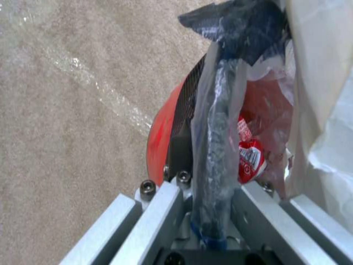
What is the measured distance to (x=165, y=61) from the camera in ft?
1.70

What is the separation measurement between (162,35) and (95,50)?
196 mm

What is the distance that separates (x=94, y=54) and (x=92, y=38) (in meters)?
0.04

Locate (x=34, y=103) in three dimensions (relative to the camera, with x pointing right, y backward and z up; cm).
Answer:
(-29.5, -37.4, 4.4)

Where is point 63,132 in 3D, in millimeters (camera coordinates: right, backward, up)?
(-236, -377, -2)

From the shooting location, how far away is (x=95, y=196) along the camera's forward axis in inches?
14.33

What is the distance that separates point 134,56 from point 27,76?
0.24 m

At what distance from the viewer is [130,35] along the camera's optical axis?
0.51 metres

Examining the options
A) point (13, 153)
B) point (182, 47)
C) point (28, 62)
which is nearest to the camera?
point (13, 153)

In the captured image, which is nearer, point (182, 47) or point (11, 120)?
point (11, 120)

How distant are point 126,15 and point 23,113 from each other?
1.051 ft

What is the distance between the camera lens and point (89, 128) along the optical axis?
398 mm

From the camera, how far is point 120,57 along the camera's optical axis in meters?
0.47

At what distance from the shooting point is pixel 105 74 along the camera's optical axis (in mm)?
447

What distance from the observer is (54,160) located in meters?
0.36

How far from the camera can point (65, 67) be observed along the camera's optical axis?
418 mm

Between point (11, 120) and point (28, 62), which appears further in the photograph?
point (28, 62)
